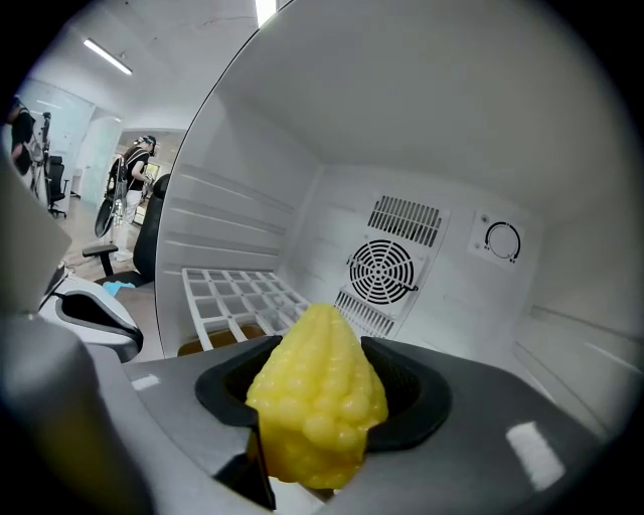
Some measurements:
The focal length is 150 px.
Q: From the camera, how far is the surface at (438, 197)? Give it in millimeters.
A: Approximately 158 millimeters.
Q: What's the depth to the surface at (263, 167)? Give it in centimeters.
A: Approximately 19.3 centimeters.
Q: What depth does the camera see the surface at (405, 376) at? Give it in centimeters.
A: 5.3 centimeters or so.
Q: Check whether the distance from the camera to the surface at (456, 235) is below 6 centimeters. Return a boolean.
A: false
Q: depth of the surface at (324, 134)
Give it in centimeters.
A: About 17.1 centimeters from the camera.
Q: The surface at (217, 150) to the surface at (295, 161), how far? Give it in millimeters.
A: Approximately 120 millimeters.
